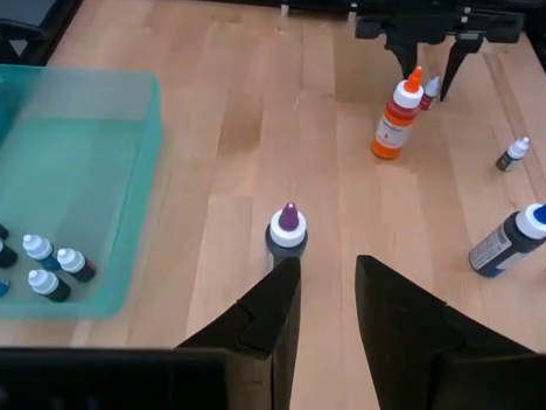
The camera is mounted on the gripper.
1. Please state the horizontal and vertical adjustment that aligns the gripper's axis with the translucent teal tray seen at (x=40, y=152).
Left 11.5 inches; down 1.3 inches
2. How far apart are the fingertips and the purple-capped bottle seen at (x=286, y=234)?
~6.8 inches
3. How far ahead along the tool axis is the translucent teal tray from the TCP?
~12.3 inches
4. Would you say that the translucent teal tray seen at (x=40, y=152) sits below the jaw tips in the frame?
No
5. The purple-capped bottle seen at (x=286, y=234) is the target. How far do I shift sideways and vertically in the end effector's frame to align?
Left 0.6 inches; down 2.5 inches
